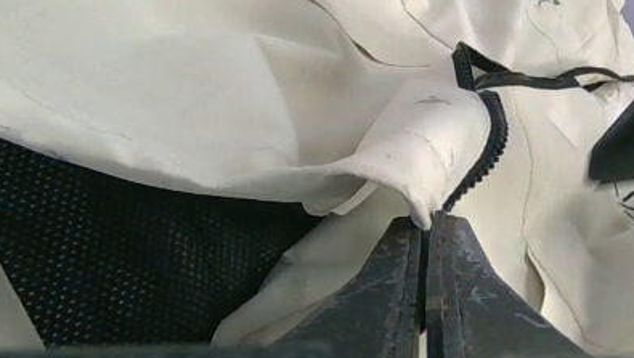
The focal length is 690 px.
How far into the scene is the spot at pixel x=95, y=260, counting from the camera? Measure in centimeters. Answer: 21.2 centimeters
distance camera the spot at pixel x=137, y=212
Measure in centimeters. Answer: 22.9 centimeters
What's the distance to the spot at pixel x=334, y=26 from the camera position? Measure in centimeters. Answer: 33.1 centimeters
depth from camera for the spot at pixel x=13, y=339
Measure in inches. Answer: 7.5 inches
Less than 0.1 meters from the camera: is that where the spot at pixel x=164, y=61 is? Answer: no
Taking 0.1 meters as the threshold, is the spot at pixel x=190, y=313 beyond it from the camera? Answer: yes
